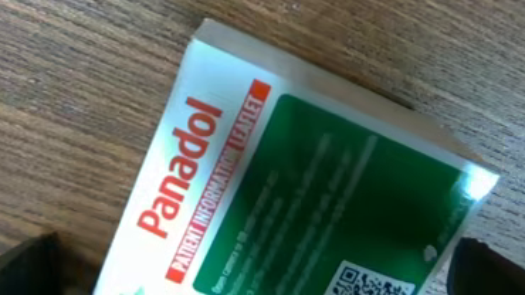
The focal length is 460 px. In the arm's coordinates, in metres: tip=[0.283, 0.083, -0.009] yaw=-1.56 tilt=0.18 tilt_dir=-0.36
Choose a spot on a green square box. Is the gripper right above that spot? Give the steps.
Green square box: pixel (348, 200)
Going straight down, the gripper lands at: (251, 260)
Gap right in the image ≈ 0.013 m
Gap up in the image ≈ 0.026 m
Image right, in the arm's axes = (cos(yaw), sin(yaw)) = (cos(-1.56), sin(-1.56)) = (0.011, -1.000)
Image up, in the arm's axes = (-sin(yaw), cos(yaw)) = (1.000, 0.011)
Move = gap right * image right + gap up * image up = 0.013 * (0.011, -1.000) + 0.026 * (1.000, 0.011) = (0.026, -0.013) m
Target = tip + move = (0.283, 0.083) + (0.026, -0.013) = (0.309, 0.070) m
Length of the move = sqrt(0.026^2 + (-0.013)^2) = 0.029 m
Lined up (within 0.02 m)? 0.029 >= 0.02, so no
